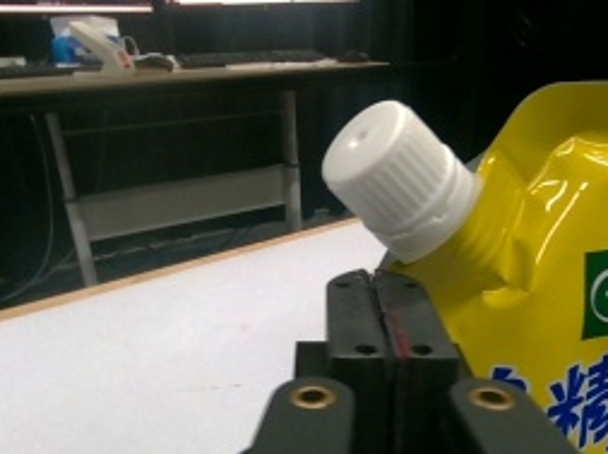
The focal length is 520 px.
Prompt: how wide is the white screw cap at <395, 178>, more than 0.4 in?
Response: yes

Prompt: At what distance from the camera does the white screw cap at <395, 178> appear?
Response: 4.1 in.

